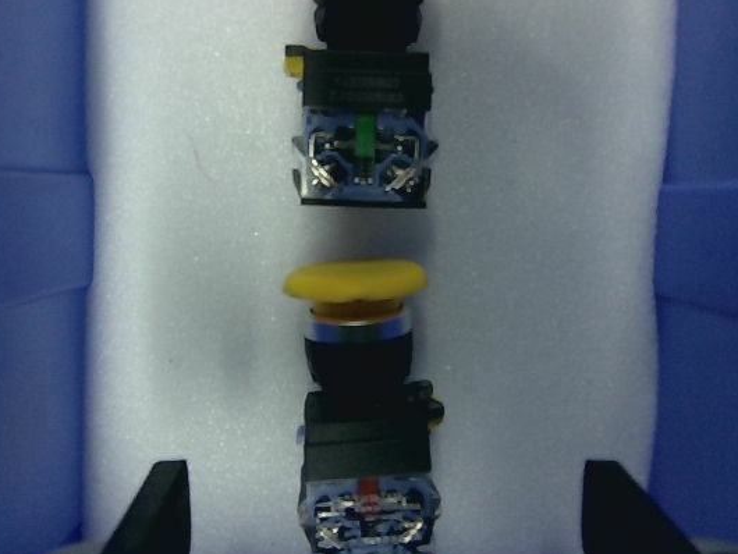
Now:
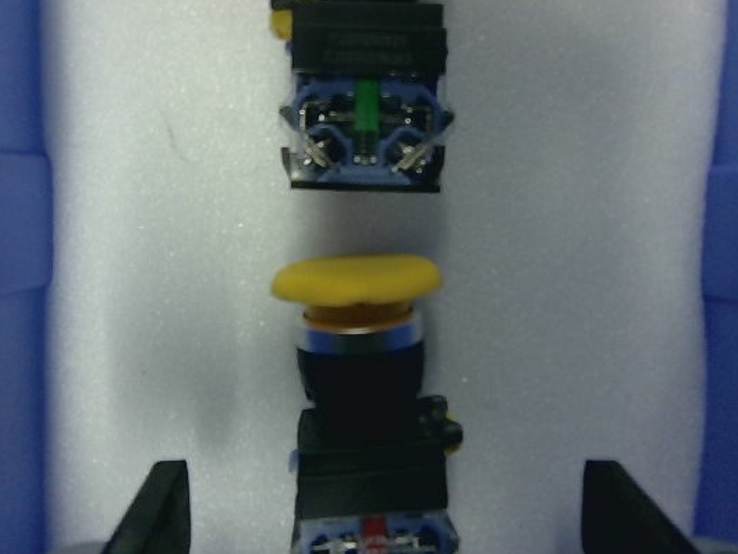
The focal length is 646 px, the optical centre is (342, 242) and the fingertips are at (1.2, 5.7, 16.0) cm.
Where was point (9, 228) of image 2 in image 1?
[59, 238]
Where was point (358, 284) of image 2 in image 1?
[356, 284]
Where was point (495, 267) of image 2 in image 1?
[474, 270]
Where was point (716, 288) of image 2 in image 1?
[667, 290]
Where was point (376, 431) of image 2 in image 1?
[370, 408]
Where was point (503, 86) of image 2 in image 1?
[482, 116]
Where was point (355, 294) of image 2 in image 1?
[354, 292]
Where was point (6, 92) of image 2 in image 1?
[57, 122]
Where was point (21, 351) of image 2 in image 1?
[67, 342]
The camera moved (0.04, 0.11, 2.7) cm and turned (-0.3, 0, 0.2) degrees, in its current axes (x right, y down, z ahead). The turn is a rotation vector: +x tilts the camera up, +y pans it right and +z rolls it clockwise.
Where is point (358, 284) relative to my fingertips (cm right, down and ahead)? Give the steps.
In image 1: (356, 284)
Lens distortion: small
Without the rotation = (356, 284) rotated by (0.3, 0, -0.2) degrees = (356, 281)
Disparity in y = 281 - 284 = -3 px, too small to triangulate
Depth ~ 14.3 cm
Right of the camera = (x - centre x) * depth / focal length = (358 - 342) * 14.3 / 646 = 0.4 cm
Down from the camera = (y - centre y) * depth / focal length = (284 - 242) * 14.3 / 646 = 0.9 cm
From the fingertips = (right, down, depth) - fingertips = (0.4, 0.9, 14.3) - (1.2, 5.7, 16.0) = (-0.8, -4.8, -1.7) cm
Would closing now pinch that exact spot? no
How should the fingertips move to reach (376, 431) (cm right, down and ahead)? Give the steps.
In image 1: (370, 408)
Lens distortion: small
Without the rotation = (370, 408) rotated by (0.3, 0, -0.2) degrees = (371, 404)
Disparity in y = 404 - 431 = -27 px
Pixels from centre = 404 - 242 = 162 px
Depth = (focal length * move down - pixels from centre * move ahead) / disparity = (646 * 0.11 - 162 * 2.7) / (-27) = (71.06 - 437.4) / (-27) = -366.34 / (-27) = 13.6 cm
Right of the camera = (x - centre x) * depth / focal length = (376 - 342) * 13.6 / 646 = 0.7 cm
Down from the camera = (y - centre y) * depth / focal length = (431 - 242) * 13.6 / 646 = 4.0 cm
From the fingertips = (right, down, depth) - fingertips = (0.7, 4.0, 13.6) - (1.2, 5.7, 16.0) = (-0.5, -1.7, -2.4) cm
Would closing now pinch that exact spot? no
